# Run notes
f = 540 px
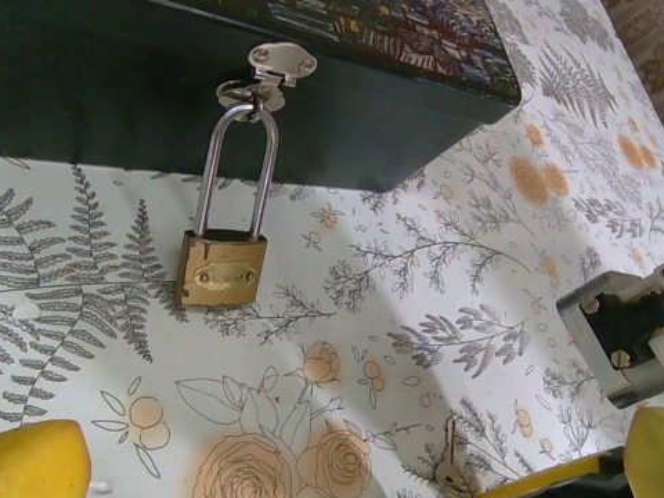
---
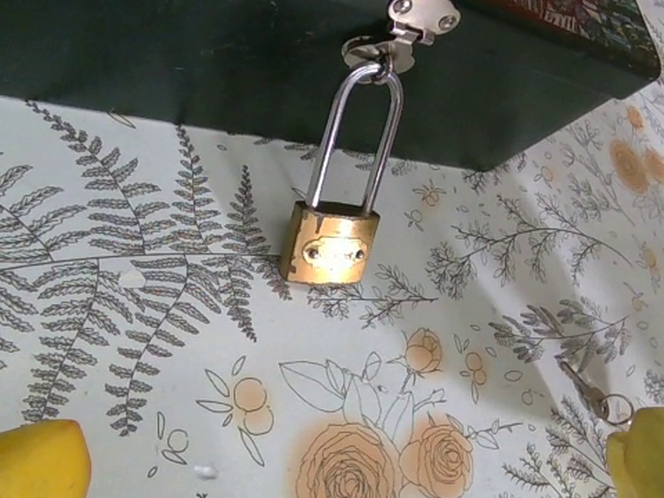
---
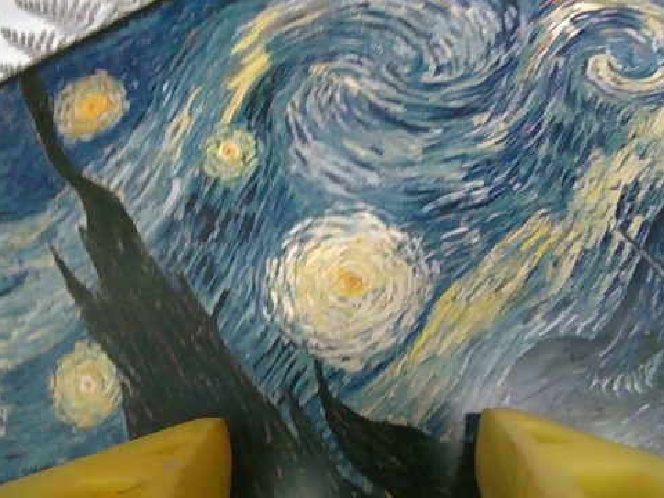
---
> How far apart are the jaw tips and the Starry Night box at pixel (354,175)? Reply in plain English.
59 millimetres in a straight line.
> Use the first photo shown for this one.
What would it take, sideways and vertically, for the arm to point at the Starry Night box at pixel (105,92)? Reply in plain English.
The offset is 74 millimetres to the left and 43 millimetres up.
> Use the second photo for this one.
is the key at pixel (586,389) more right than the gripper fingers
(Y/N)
Y
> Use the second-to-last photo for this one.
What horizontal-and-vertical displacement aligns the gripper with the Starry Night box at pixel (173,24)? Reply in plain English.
46 millimetres to the left and 63 millimetres up, roughly.
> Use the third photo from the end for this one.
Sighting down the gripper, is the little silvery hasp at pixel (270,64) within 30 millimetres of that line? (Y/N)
N
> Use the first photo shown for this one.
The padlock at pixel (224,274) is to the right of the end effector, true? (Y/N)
N
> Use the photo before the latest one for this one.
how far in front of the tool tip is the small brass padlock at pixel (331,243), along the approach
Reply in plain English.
Roughly 87 millimetres.
